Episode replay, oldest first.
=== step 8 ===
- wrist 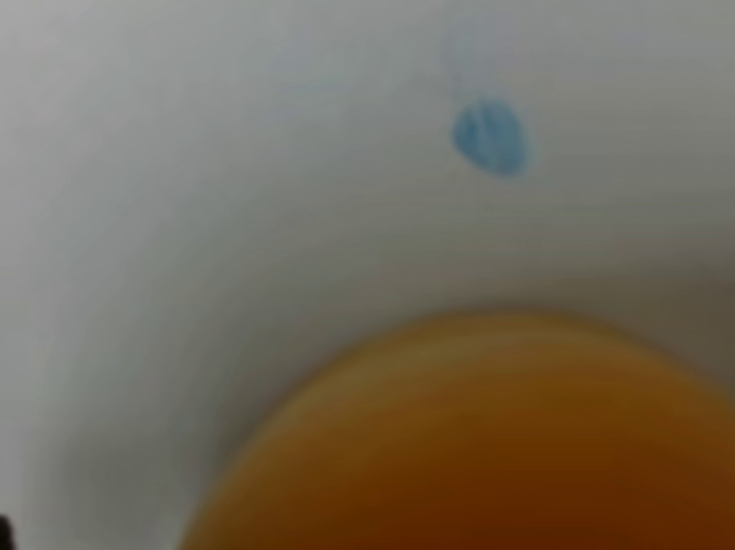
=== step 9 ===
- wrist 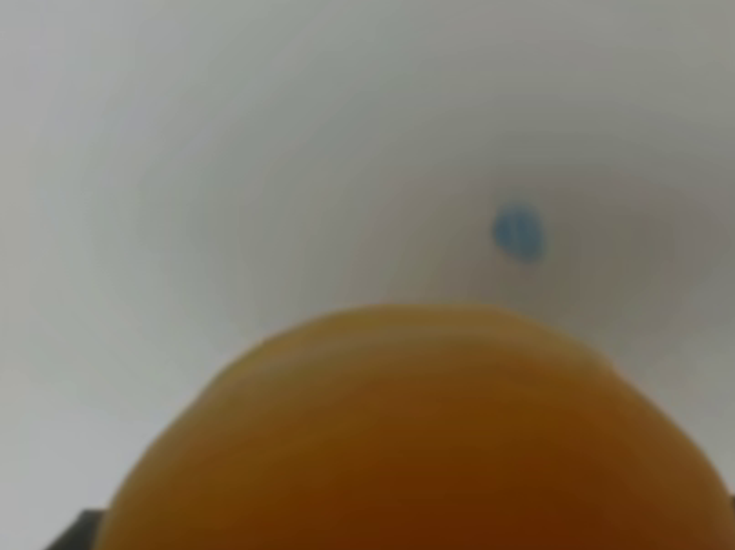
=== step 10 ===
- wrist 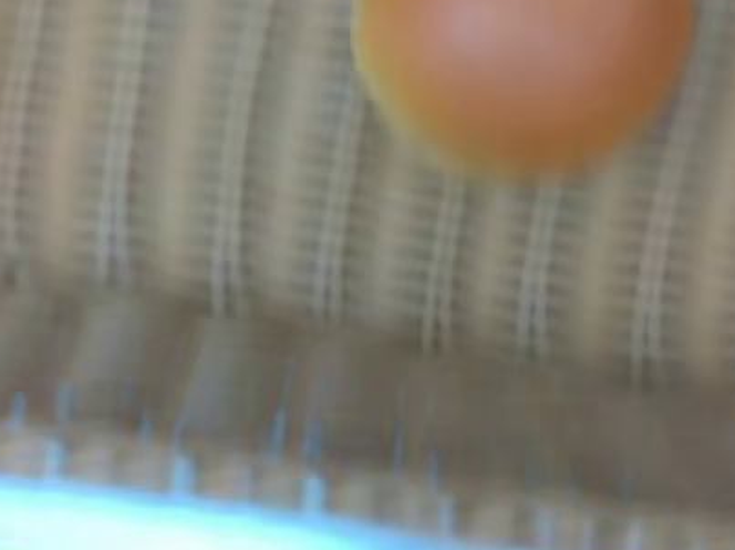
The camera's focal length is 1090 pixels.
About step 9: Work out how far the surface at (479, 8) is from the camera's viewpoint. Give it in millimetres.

156

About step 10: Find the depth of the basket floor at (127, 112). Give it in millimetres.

256

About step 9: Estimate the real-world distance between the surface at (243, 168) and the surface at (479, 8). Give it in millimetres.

42

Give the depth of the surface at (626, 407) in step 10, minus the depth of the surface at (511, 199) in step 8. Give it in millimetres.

116

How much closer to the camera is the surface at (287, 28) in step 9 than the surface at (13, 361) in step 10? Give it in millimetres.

61

